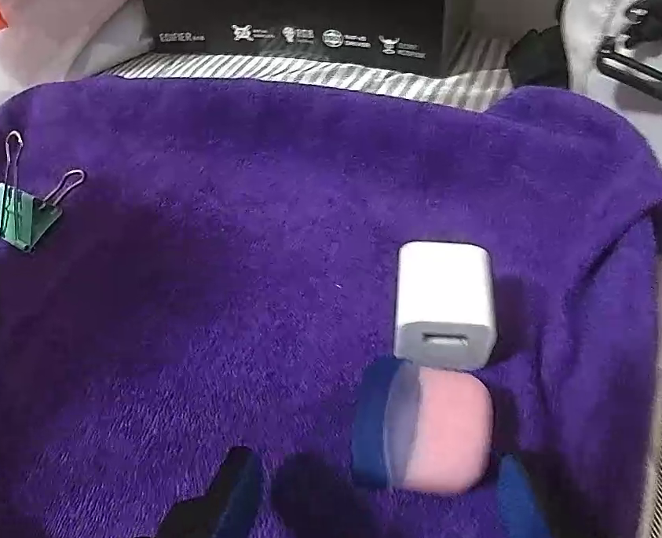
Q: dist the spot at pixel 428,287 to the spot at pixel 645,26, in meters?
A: 0.118 meters
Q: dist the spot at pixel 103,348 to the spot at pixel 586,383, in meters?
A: 0.160 meters
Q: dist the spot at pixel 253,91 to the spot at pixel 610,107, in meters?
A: 0.144 meters
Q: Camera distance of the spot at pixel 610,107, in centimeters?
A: 15.3 centimeters
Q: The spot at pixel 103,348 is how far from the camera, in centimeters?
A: 16.1 centimeters
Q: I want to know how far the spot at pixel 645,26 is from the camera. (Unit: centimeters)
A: 12.3 centimeters
